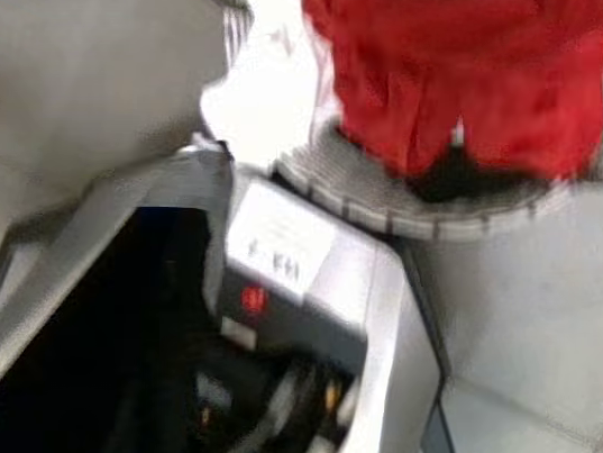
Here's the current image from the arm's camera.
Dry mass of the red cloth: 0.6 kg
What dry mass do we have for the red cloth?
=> The red cloth's dry mass is given as 0.6 kg.
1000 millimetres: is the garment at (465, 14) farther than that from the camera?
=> No.
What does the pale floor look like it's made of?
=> Tile, by the look of it
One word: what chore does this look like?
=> Laundry
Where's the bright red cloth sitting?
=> It's in the basket at the top of the photo, next to some white cloth.
